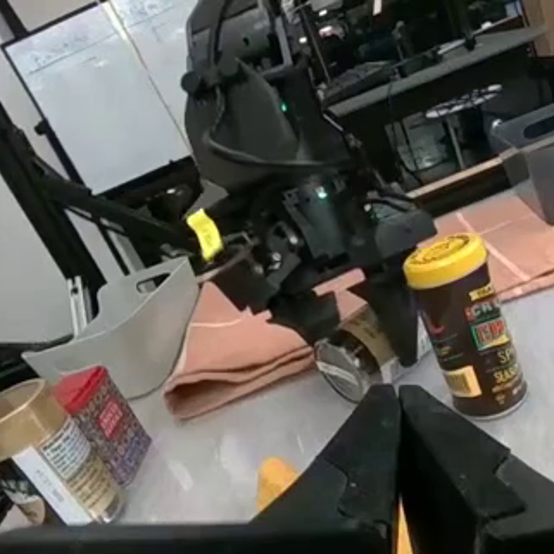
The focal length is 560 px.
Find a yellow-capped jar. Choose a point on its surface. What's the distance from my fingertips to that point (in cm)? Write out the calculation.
Where the fingertips would meet: pixel (402, 410), depth: about 10.9 cm
Yellow-capped jar: pixel (468, 328), depth: about 33.2 cm
Forward = object depth - fingertip depth = 33.2 - 10.9 = 22.3 cm
Right of the fingertips: about 6.1 cm
Down from the fingertips: about -1.0 cm
Total distance = sqrt(forward^2 + right^2 + down^2) = sqrt(22.3^2 + 6.1^2 + (-1.0)^2) = 23.1 cm
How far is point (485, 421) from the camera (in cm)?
35.9
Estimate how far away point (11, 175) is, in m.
0.686
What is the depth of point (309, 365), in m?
0.506
